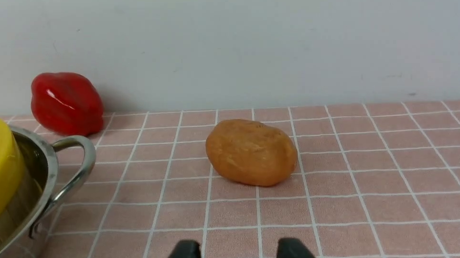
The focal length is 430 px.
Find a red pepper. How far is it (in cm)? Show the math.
Position in the image: (66, 99)
Endpoints: (31, 104), (102, 104)
Size in pixels = 102 - 31 = 71 px
True size ≈ 8.6 cm
Distance = focal length * true size / size in pixels = 430 * 8.6 / 71 = 52.1 cm
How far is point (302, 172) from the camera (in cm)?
44.2
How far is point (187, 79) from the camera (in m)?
0.581
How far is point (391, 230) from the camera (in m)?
0.360
